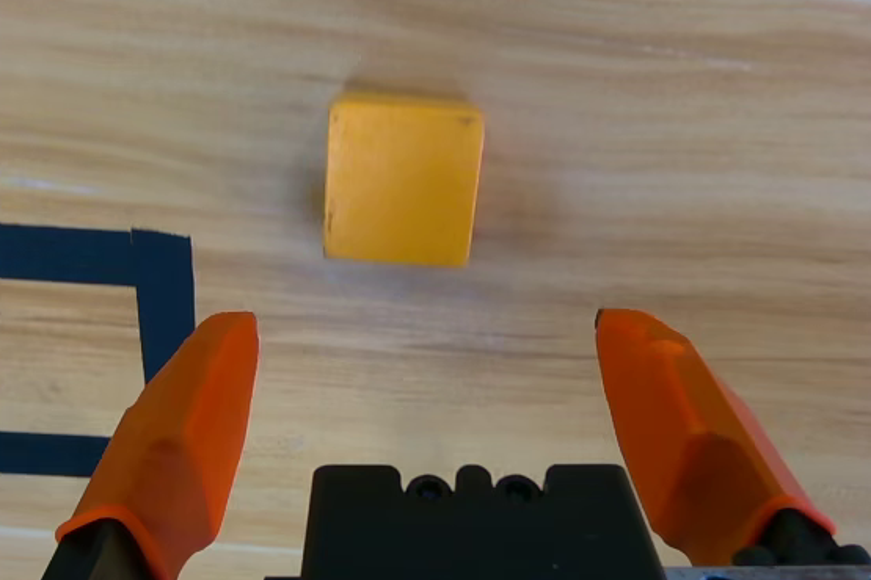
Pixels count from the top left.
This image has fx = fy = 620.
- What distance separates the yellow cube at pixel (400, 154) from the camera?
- Roughly 0.153 m from the viewpoint.
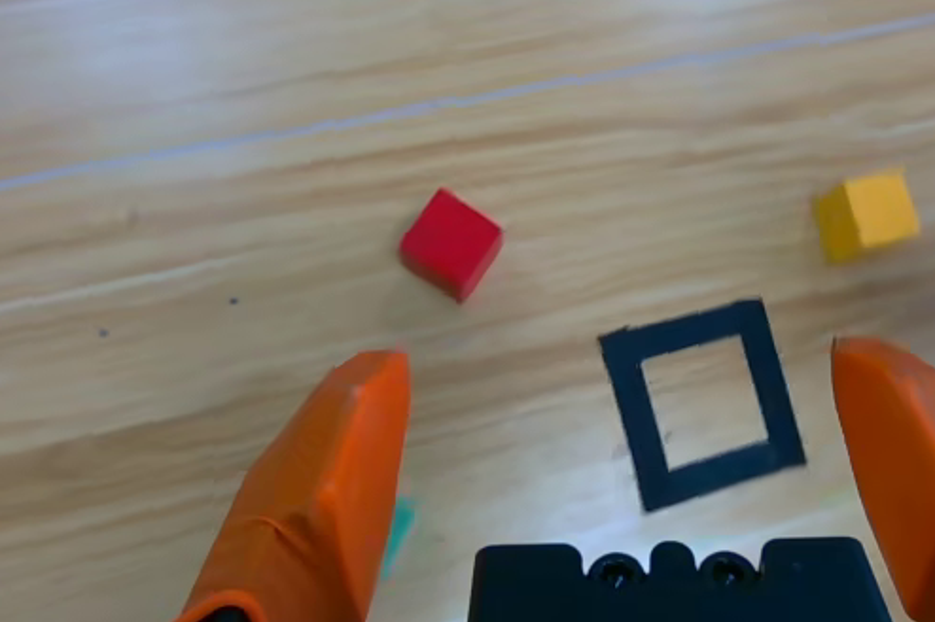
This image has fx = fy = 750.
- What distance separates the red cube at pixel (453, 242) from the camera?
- Roughly 0.381 m from the viewpoint.
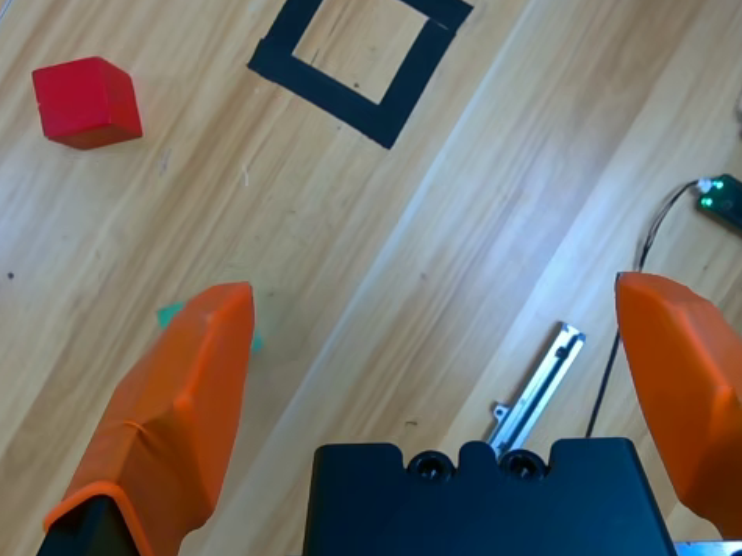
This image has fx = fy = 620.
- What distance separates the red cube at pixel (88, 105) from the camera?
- Roughly 0.342 m from the viewpoint.
